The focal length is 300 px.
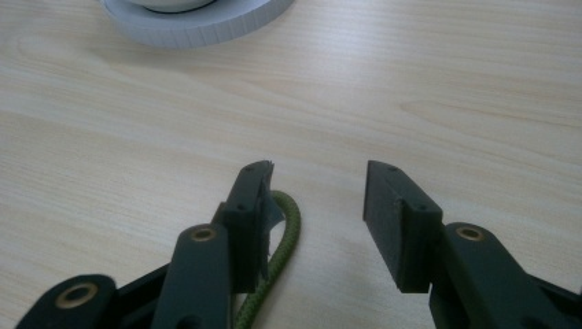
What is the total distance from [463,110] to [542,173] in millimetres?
50

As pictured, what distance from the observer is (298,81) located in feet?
0.63

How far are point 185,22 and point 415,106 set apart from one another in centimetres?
16.7

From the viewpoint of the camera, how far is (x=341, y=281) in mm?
126

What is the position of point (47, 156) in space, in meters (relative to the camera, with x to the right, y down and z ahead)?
(-0.144, -0.004, 0.176)

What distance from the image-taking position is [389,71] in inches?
7.49

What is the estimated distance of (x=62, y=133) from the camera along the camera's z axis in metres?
0.18

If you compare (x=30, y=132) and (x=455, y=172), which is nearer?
(x=455, y=172)

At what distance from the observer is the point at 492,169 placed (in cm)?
14.8

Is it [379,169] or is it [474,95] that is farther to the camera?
[474,95]

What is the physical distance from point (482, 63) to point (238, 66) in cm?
15.9

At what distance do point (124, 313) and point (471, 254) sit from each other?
0.236 feet

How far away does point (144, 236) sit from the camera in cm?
14.4

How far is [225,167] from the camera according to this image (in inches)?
6.34

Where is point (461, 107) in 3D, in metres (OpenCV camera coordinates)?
(0.098, -0.033, 0.170)

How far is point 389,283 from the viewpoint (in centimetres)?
12.4

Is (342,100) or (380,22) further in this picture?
(380,22)

